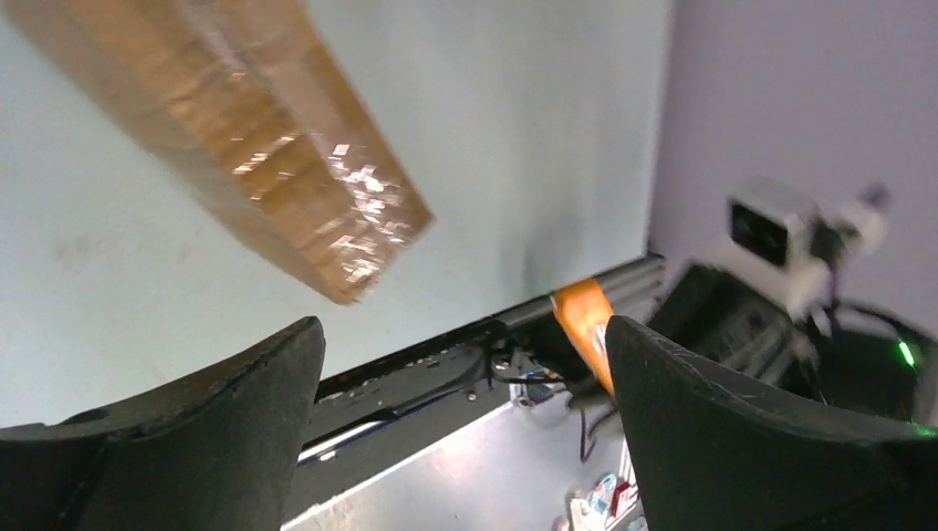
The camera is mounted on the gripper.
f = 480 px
**fingertips to the orange utility knife located at 581,303 under 0.05 metres?**
No

**fingertips to the taped box located at 209,74 under 0.19 metres?**
Yes

